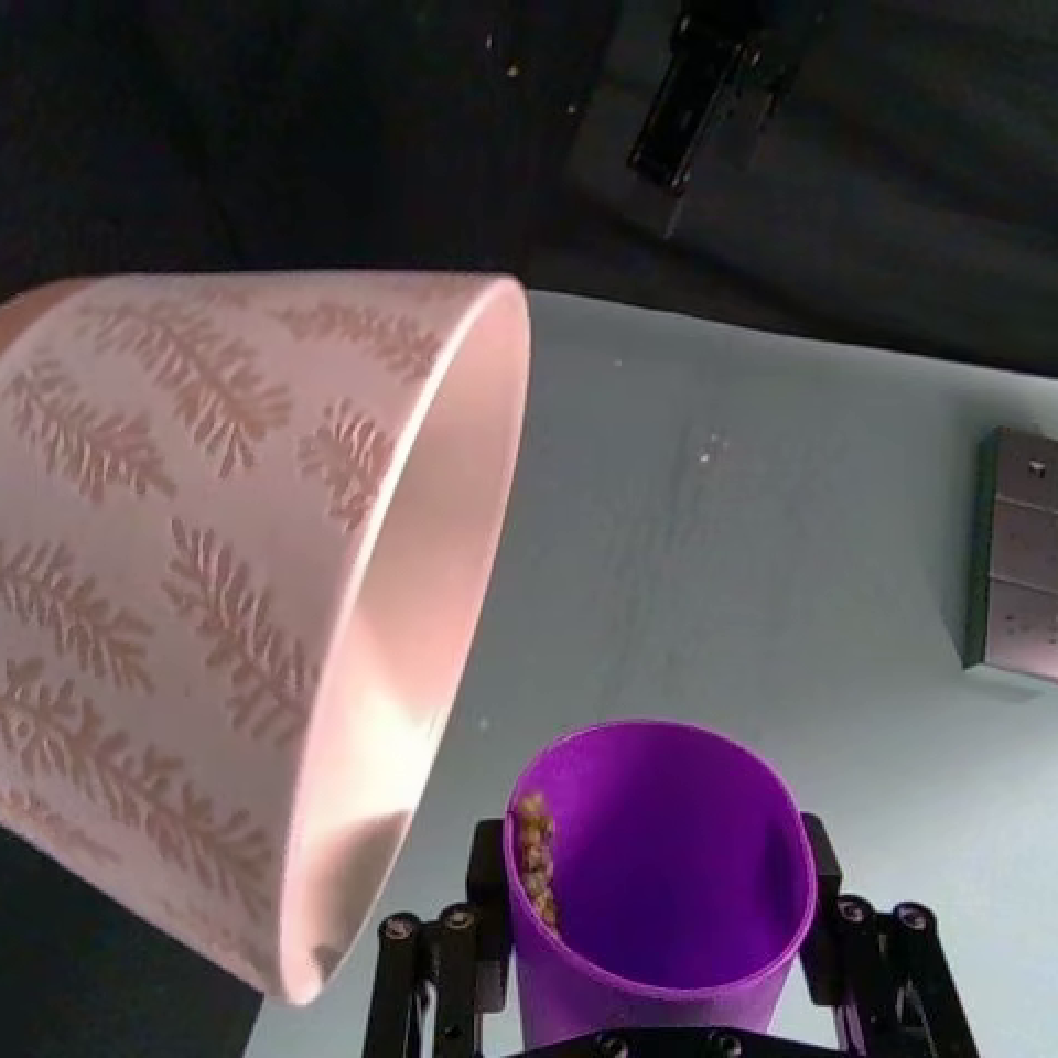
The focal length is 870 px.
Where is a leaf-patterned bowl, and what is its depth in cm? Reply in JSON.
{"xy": [195, 516], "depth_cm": 10.4}
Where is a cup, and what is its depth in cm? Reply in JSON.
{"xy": [684, 887], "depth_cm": 16.2}
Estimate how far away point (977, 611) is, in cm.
84.9
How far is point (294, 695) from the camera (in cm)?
9.8
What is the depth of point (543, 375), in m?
0.920
